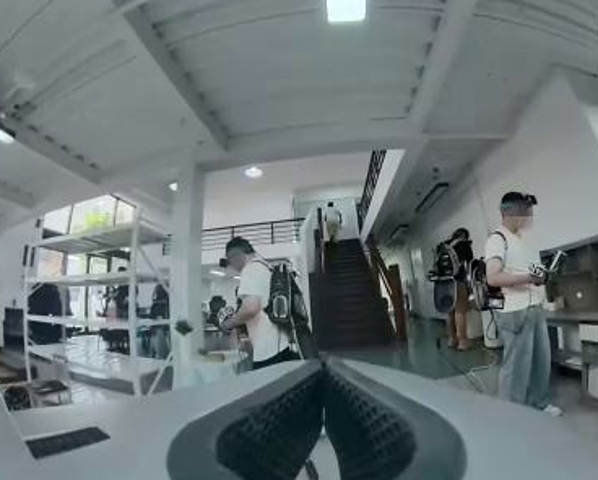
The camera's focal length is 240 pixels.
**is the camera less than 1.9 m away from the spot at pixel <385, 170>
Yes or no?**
No.

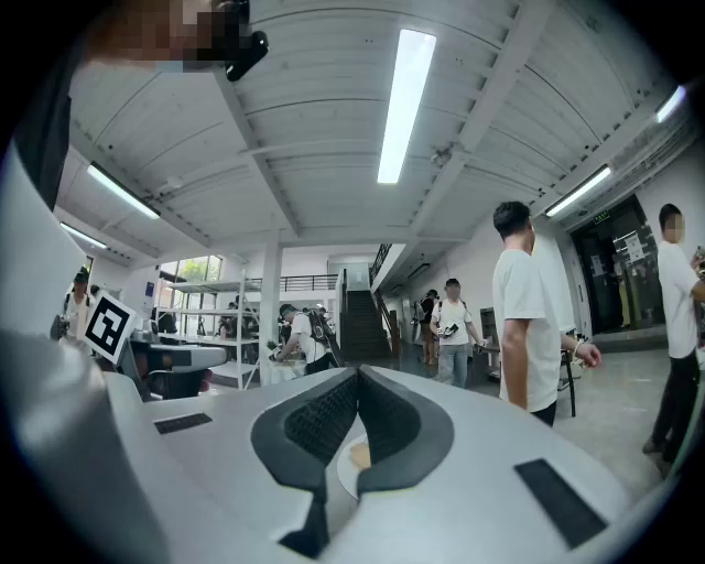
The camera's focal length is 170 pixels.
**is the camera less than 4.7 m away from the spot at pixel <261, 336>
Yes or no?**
Yes.

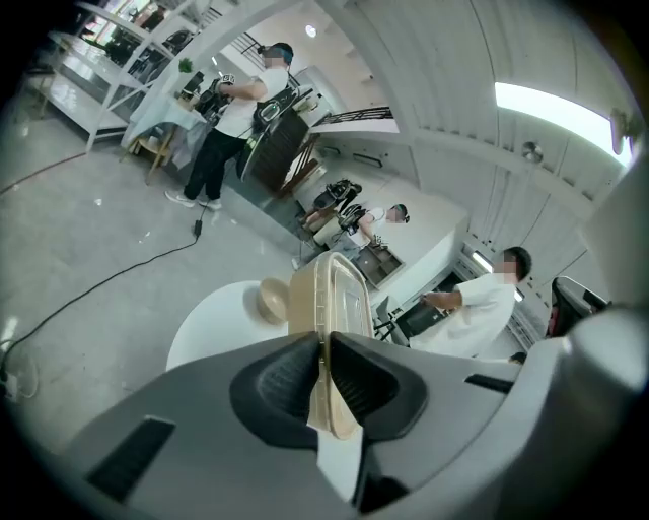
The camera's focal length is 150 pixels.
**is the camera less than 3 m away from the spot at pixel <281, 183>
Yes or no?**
No.

